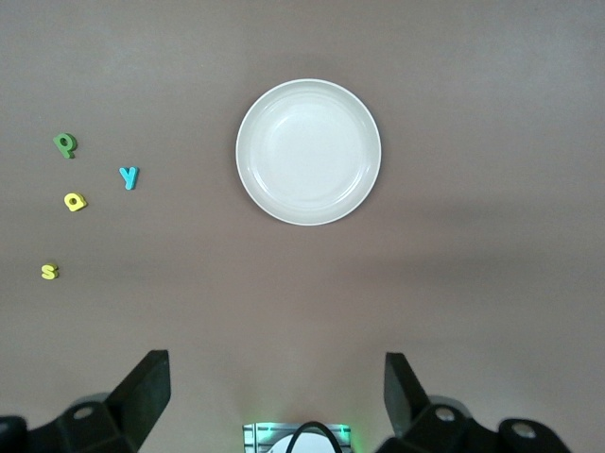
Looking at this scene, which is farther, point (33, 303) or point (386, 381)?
point (33, 303)

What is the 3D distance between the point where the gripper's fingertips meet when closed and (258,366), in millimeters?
501

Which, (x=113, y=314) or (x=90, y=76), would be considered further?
(x=113, y=314)

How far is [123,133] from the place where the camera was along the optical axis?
517 millimetres

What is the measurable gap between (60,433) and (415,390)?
103 mm

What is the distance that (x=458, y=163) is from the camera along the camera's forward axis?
524 millimetres

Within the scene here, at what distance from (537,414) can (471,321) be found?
0.237 meters

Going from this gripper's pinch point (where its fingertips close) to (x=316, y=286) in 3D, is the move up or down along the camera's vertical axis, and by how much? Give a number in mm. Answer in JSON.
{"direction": "down", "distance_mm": 33}

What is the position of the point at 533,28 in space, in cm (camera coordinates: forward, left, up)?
(47.3, -29.8, 26.0)

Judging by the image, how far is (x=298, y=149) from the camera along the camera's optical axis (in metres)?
0.517

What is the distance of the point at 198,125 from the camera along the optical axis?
513 millimetres

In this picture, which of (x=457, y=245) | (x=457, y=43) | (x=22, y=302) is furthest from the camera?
(x=22, y=302)

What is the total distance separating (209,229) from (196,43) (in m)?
0.259

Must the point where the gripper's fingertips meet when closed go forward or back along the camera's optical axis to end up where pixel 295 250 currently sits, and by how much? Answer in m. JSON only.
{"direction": "forward", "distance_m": 0.402}

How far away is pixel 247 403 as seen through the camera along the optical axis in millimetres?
651

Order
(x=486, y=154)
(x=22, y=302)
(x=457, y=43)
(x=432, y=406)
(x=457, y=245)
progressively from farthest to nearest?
(x=22, y=302)
(x=457, y=245)
(x=486, y=154)
(x=457, y=43)
(x=432, y=406)

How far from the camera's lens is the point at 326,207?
1.754 feet

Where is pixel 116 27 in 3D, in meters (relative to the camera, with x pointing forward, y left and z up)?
(0.477, 0.248, 0.264)

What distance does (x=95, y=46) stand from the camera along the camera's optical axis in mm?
484

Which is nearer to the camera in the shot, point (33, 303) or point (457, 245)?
point (457, 245)

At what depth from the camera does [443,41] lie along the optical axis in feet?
1.567

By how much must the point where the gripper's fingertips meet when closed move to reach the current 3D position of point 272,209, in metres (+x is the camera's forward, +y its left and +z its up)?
(0.364, 0.036, 0.087)

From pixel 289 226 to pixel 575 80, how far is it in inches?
17.33

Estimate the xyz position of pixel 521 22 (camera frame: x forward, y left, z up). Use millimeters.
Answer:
(471, -281, 268)

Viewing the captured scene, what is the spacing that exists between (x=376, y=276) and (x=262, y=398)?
30.3cm

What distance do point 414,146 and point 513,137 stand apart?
140 mm

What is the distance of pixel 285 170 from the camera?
1.723ft
